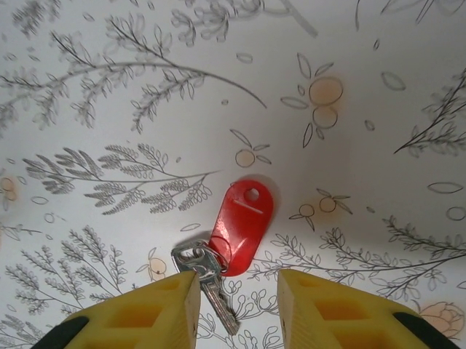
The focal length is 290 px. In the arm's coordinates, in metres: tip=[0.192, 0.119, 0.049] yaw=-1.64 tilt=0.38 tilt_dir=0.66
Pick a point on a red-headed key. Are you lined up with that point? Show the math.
Red-headed key: pixel (242, 217)
Where the gripper would land: (258, 241)
Error right in the picture ≈ -0.007 m
Error up in the picture ≈ 0.011 m
Picture right, in the arm's axes = (cos(yaw), sin(yaw)) = (cos(-1.64), sin(-1.64)) = (-0.069, -0.998)
Picture up, in the arm's axes = (-sin(yaw), cos(yaw)) = (0.998, -0.069)
Move = error right · picture right + error up · picture up = -0.007 · (-0.069, -0.998) + 0.011 · (0.998, -0.069) = (0.011, 0.006) m
New position = tip + move = (0.192, 0.119) + (0.011, 0.006) = (0.203, 0.125) m
Length of the move = √(0.011² + 0.006²) = 0.013 m
Lined up (within 0.02 m)? 0.013 < 0.02, so yes
